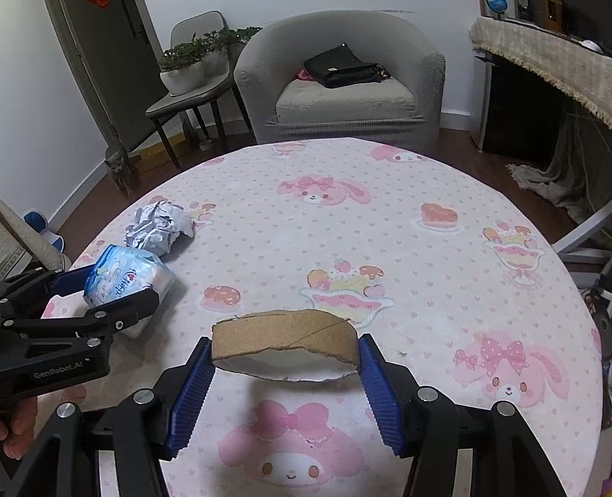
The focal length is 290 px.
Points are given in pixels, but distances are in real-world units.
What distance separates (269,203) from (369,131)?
2.608 feet

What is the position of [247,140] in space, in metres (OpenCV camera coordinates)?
(-0.332, -0.634, 1.555)

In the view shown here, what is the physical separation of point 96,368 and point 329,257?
15.8cm

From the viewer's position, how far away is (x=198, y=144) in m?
1.676

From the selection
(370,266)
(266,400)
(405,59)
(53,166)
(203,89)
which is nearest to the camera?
(266,400)

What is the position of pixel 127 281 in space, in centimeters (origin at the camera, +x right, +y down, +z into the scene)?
(-12.0, 2.1, 16.3)

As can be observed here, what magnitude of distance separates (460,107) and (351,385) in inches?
65.53

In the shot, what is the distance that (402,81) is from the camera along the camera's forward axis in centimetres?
88.3

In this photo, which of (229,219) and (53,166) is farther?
(53,166)

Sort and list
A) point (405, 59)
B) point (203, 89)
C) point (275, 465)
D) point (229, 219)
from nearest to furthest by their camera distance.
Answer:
point (275, 465) → point (229, 219) → point (405, 59) → point (203, 89)

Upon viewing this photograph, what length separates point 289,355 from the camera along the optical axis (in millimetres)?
99

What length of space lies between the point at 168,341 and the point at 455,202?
0.246m

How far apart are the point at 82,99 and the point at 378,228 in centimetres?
246.6

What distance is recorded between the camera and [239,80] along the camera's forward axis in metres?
0.798

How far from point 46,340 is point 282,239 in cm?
17.2

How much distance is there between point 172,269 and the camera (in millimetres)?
211

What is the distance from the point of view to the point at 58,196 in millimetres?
1436

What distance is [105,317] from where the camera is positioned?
0.121 metres

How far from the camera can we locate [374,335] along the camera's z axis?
5.96 inches

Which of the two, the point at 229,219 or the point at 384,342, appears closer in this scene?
the point at 384,342

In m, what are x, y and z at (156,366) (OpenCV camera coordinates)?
(-0.097, 0.076, 0.155)

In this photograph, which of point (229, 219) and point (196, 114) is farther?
point (196, 114)

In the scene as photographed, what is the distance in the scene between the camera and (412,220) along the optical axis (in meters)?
0.207
